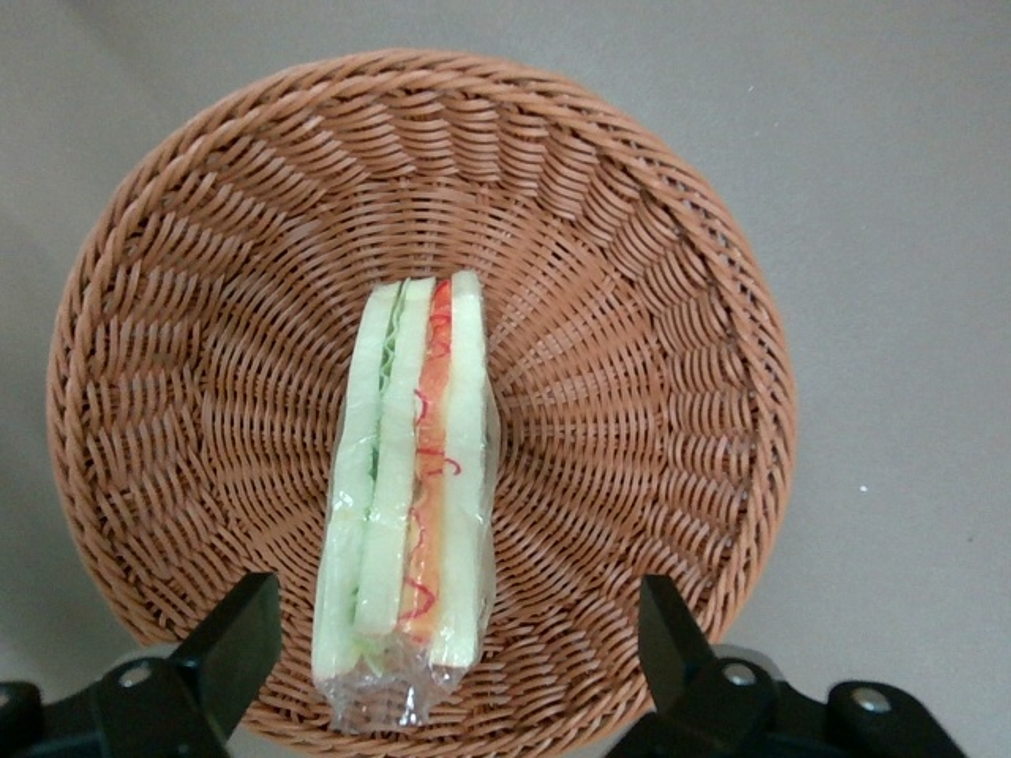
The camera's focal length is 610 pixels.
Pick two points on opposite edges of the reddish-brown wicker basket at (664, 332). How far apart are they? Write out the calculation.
Actual span ≈ 28.8 cm
Opposite edges: (48, 404), (793, 404)
Apparent span = 793 - 48 = 745 px
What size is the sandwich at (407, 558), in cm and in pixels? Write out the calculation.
Actual span ≈ 15.9 cm
Opposite edges: (395, 727), (427, 278)
Apparent span = sqrt((427 - 395)^2 + (727 - 278)^2) = 450 px
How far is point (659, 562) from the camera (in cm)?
27.3
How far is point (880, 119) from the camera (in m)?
0.27
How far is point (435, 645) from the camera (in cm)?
17.5
